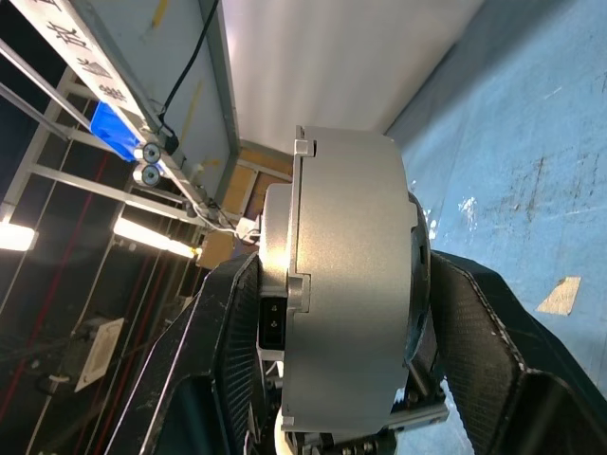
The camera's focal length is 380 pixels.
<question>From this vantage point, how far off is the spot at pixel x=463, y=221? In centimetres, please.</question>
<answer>Looking through the camera, the spot at pixel x=463, y=221 is about 40.0cm away.</answer>
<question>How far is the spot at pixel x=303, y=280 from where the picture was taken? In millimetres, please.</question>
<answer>The z-distance from the camera to the spot at pixel x=303, y=280 is 83mm.</answer>
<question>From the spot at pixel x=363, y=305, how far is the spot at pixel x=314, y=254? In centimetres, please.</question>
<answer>The Euclidean distance from the spot at pixel x=363, y=305 to the spot at pixel x=314, y=254 measures 1.6cm.</answer>
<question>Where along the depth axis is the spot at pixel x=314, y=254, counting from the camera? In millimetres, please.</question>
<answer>The camera sees the spot at pixel x=314, y=254 at a depth of 85mm.</answer>
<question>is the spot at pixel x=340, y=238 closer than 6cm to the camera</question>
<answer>no</answer>
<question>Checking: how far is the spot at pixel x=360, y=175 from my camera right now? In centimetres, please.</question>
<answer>From the viewpoint of this photo, the spot at pixel x=360, y=175 is 9.5cm away.</answer>
